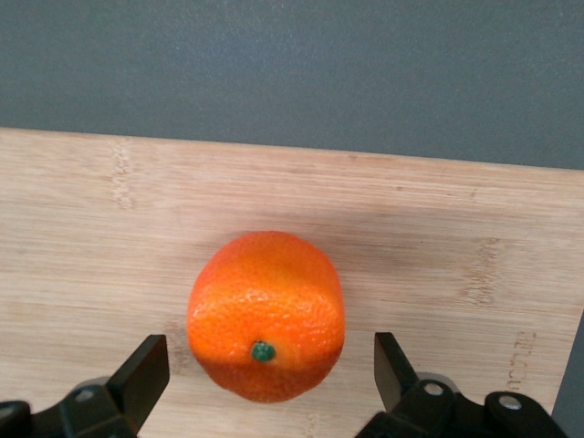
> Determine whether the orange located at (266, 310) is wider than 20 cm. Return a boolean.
false
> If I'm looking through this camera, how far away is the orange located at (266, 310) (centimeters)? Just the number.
12.5
